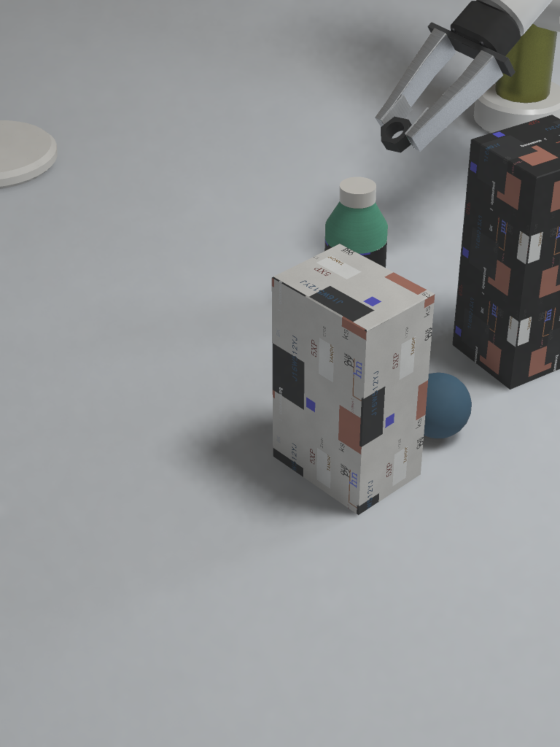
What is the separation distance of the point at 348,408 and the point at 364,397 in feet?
0.072

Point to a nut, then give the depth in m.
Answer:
(391,130), 1.134 m

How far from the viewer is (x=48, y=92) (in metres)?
1.518

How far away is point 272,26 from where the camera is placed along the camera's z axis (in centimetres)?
167.9

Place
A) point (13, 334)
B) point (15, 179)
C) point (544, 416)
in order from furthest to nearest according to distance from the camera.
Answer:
point (15, 179)
point (13, 334)
point (544, 416)

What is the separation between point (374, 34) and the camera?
1.657 metres

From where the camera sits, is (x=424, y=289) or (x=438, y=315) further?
(x=438, y=315)

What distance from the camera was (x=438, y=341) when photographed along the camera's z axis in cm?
110.9

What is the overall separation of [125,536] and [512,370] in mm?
337

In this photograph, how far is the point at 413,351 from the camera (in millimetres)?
888

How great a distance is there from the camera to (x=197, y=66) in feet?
5.177

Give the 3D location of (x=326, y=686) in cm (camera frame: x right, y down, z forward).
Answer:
(2.8, 19.2, 80.8)

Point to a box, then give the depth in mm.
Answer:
[512,254], 993 mm

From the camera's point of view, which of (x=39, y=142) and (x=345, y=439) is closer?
(x=345, y=439)

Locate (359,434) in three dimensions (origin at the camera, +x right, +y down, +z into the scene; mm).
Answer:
(53, 41, 892)

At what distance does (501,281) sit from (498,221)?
0.049m

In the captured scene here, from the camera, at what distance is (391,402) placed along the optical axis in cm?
89.7

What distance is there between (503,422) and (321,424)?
0.572ft

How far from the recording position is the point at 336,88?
152.4 centimetres
